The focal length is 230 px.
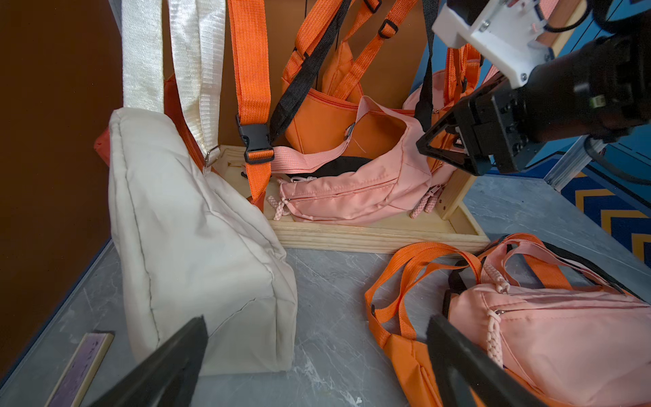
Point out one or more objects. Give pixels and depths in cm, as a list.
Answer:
- pale wooden rack (370, 236): 41.4 cm
- cream canvas bag (197, 229): 17.6 cm
- waist bag (352, 190): 34.8 cm

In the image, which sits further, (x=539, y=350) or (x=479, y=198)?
(x=479, y=198)

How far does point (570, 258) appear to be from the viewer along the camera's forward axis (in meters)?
0.475

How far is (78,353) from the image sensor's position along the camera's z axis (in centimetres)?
27.0

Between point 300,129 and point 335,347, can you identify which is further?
point 300,129

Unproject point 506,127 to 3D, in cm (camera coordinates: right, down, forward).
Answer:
(14.9, -5.3, 18.0)

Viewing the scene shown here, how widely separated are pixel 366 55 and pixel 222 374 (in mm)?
473

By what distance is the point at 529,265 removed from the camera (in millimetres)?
457

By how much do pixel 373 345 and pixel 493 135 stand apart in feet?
0.955

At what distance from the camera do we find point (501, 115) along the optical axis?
0.177 meters

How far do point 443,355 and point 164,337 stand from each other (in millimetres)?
175

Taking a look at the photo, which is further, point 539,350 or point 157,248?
point 539,350

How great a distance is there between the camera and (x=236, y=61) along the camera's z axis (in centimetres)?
27.2

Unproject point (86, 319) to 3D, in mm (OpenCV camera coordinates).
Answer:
(-310, 150, 304)

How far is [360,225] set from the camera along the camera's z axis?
42.1 centimetres

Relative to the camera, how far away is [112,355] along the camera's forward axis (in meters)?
0.281

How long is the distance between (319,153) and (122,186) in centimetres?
28.5

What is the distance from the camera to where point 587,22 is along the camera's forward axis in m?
0.508
